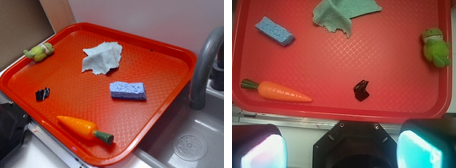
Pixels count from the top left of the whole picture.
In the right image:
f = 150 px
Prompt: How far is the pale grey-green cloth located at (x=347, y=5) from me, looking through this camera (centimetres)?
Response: 28.8 cm.

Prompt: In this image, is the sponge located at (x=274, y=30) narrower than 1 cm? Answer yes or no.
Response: No.

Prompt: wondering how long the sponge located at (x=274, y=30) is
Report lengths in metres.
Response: 0.067 m.

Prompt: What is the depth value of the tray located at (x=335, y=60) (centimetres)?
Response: 28.5 cm.

